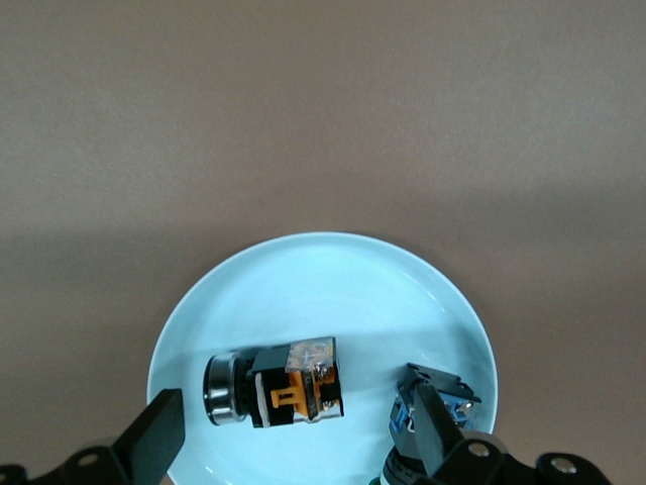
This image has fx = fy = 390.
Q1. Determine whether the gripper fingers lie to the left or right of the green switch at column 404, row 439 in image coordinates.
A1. left

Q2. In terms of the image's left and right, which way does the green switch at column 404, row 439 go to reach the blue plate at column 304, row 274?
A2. left

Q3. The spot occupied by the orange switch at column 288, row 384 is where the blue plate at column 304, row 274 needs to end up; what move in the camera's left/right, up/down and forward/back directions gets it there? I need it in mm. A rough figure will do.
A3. left by 6, down by 51, back by 26

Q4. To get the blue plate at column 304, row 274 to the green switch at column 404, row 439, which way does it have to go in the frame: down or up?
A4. down

